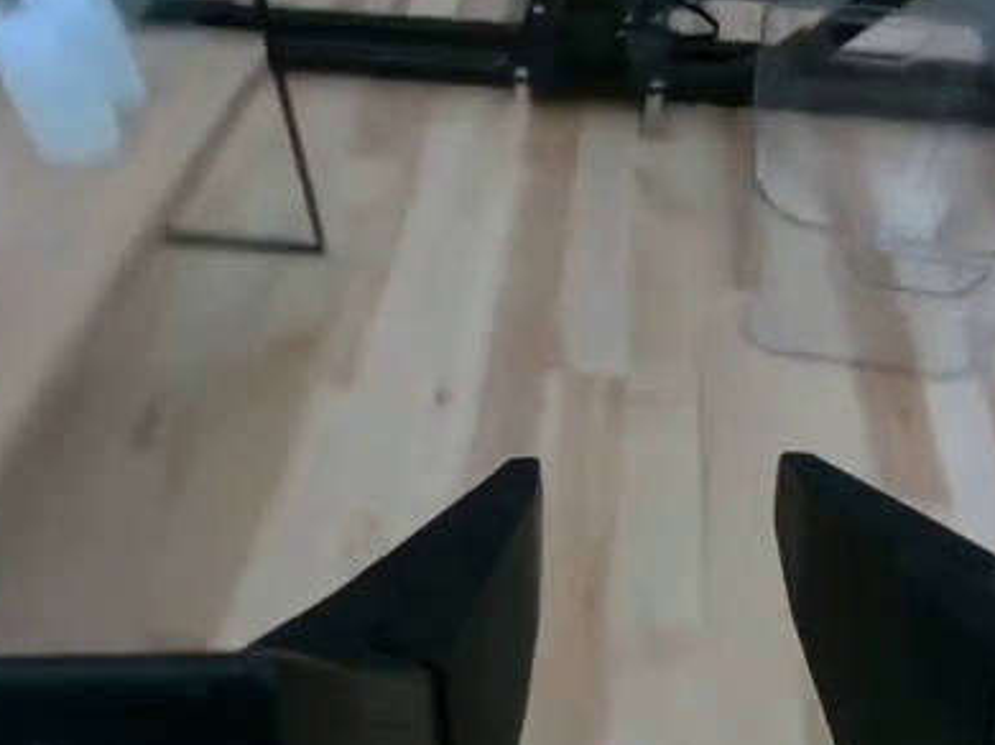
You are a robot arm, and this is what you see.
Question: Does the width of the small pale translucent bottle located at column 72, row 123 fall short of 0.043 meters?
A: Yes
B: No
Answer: A: Yes

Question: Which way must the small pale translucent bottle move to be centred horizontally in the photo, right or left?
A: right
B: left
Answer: A: right

